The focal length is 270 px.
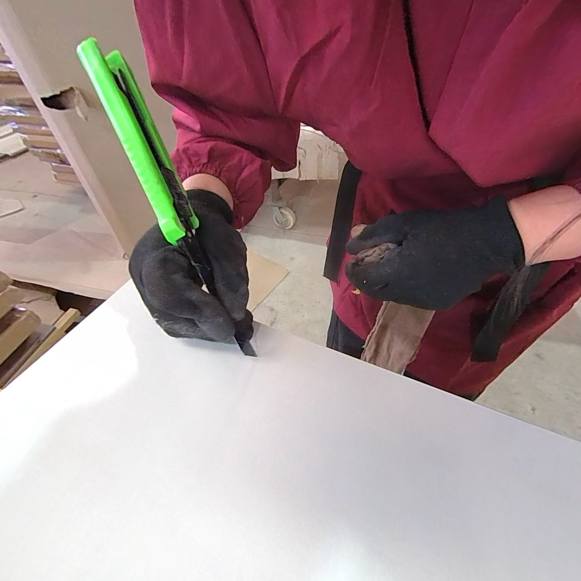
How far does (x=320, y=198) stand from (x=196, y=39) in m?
1.42

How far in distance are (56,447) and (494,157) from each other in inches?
12.37

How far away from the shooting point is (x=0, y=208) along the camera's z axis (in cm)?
159.0

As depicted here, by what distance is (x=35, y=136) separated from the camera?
4.711 feet

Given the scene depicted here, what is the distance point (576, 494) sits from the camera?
0.15 meters

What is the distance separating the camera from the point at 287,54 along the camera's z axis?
0.560 ft

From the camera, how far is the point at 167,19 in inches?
7.81

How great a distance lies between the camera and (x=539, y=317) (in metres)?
0.34

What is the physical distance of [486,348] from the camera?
0.36 meters

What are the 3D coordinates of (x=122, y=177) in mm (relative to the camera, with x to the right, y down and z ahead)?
(-682, -456, 1094)

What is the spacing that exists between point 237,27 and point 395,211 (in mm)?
231

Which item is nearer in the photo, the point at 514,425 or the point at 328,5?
the point at 328,5

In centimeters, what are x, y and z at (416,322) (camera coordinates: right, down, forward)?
(15.4, 4.0, 33.1)

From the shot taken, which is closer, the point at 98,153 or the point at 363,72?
the point at 363,72

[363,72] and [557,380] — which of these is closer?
[363,72]

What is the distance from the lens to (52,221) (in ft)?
5.04

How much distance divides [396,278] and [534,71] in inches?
5.22

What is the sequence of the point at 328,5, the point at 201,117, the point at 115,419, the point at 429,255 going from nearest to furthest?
the point at 328,5 < the point at 115,419 < the point at 429,255 < the point at 201,117

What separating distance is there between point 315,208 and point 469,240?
4.648ft

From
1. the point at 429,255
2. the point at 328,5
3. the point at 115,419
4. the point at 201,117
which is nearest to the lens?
the point at 328,5

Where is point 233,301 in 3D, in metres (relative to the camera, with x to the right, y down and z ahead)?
(-0.037, 0.007, 0.173)

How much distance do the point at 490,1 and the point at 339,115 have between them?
84 mm

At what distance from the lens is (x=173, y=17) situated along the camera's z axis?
0.644ft
